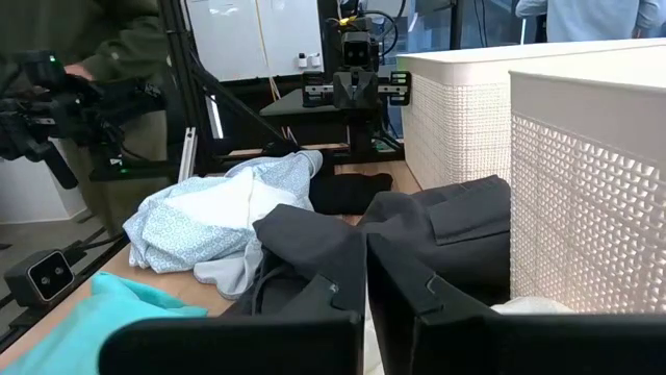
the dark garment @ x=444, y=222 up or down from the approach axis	down
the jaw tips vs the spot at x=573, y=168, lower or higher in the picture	lower
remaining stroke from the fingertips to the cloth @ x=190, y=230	278 mm
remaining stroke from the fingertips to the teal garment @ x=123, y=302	104 mm
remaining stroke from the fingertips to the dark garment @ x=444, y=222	158 mm
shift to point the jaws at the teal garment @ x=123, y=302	167 mm to the left, 108 mm down
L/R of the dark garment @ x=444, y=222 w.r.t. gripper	right
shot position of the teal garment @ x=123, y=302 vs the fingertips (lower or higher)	lower
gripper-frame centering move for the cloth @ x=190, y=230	194 mm to the left, 140 mm down
